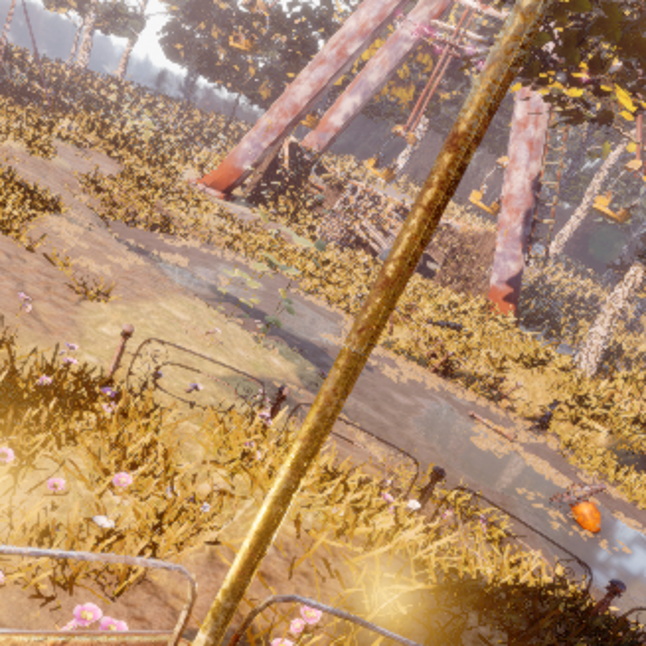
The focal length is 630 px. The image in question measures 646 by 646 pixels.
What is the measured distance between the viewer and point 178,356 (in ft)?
30.8

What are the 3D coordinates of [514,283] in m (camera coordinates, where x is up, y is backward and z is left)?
(1.72, -29.11, -8.10)

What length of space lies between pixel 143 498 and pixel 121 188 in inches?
692

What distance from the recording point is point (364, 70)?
1447 inches

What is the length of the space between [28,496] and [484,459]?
32.9ft

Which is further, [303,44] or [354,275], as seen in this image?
[303,44]

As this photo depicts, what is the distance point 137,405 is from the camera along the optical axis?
22.5ft

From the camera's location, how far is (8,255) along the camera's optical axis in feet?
33.2

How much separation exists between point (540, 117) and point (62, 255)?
23273mm

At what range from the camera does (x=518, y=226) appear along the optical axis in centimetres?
2887

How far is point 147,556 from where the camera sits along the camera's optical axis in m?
4.49

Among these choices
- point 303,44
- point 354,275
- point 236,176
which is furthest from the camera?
point 303,44

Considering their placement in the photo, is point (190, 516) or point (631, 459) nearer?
point (190, 516)

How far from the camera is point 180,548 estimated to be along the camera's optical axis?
16.5ft

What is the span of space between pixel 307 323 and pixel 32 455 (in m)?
12.0

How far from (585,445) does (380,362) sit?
543 centimetres

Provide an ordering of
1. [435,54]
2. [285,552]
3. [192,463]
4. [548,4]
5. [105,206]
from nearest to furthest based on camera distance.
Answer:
[548,4], [285,552], [192,463], [105,206], [435,54]

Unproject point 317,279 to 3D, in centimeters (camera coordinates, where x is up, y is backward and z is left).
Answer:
(152, -2225, 34)

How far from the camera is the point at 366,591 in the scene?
5.30 metres

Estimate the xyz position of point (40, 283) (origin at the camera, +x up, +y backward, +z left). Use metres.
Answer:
(0.65, -9.63, 4.56)

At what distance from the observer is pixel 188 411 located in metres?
7.66

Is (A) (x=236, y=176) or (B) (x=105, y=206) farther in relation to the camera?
(A) (x=236, y=176)

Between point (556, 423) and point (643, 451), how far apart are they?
209 centimetres
